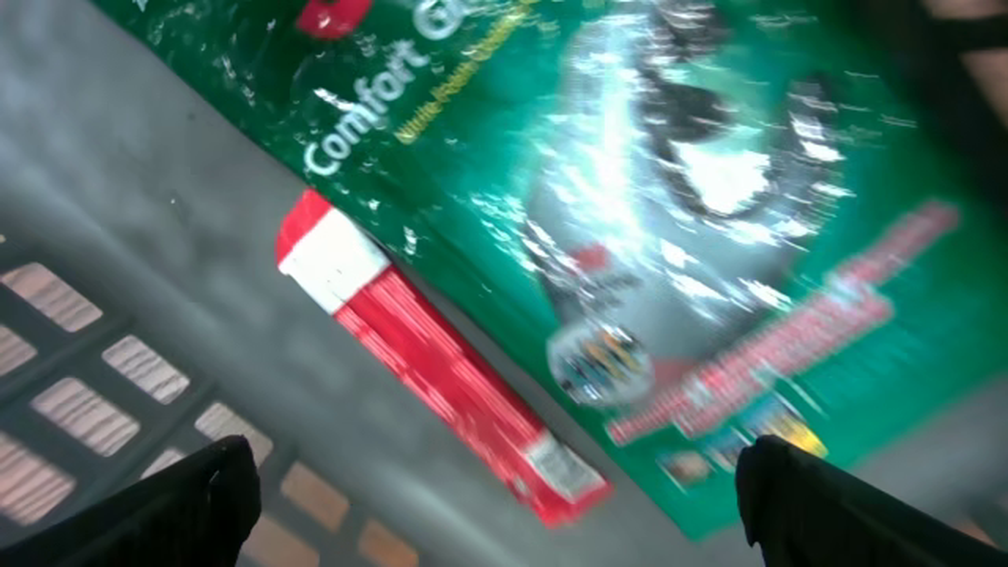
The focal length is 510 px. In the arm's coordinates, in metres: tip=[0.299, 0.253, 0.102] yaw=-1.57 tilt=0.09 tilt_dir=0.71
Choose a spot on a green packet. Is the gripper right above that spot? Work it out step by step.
Green packet: pixel (649, 170)
Where the gripper would land: (516, 299)
Offset right in the picture ≈ 0.038 m
Offset up in the picture ≈ 0.042 m
Picture right, in the arm's axes = (cos(yaw), sin(yaw)) = (cos(-1.57), sin(-1.57)) = (0.001, -1.000)
Picture up, in the arm's axes = (-sin(yaw), cos(yaw)) = (1.000, 0.001)
Move = offset right * picture right + offset up * picture up = 0.038 * (0.001, -1.000) + 0.042 * (1.000, 0.001) = (0.042, -0.038) m
New position = tip + move = (0.299, 0.253) + (0.042, -0.038) = (0.341, 0.215) m
Distance to move = sqrt(0.042^2 + (-0.038)^2) = 0.057 m
Lined up (within 0.02 m)? 0.057 >= 0.02, so no
